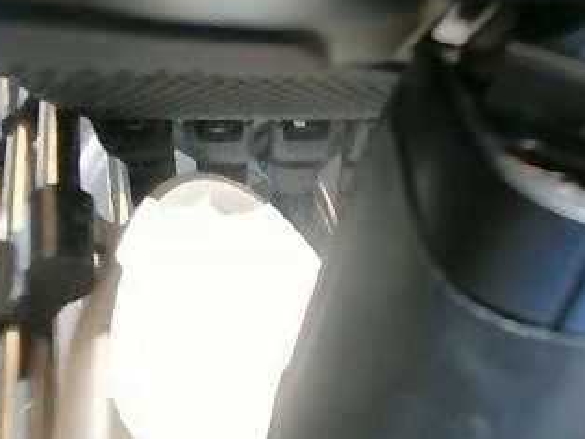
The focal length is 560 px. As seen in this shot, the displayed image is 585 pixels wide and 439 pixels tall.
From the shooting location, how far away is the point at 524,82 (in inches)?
1.96

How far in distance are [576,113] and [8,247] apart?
0.261ft

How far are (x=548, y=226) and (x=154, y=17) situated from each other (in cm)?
3.9

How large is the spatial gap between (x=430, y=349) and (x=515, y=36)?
29 millimetres

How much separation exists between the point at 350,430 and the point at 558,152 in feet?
0.11

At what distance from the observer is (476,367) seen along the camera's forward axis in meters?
0.05

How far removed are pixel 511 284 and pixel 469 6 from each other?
25mm

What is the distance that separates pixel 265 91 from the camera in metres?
0.07

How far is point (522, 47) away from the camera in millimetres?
49

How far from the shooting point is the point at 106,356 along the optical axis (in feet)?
0.28

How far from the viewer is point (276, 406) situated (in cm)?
6.7

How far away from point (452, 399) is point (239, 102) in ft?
0.16

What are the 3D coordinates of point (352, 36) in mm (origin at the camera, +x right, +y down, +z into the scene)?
(6, -17, 55)

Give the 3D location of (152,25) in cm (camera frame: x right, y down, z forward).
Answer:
(-1.3, -1.8, 5.5)

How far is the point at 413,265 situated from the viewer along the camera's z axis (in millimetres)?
50

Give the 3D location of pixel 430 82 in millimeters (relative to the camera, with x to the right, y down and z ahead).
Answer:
(13, -12, 53)

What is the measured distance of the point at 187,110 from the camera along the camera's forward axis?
0.08 metres

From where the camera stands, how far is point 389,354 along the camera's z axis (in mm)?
53
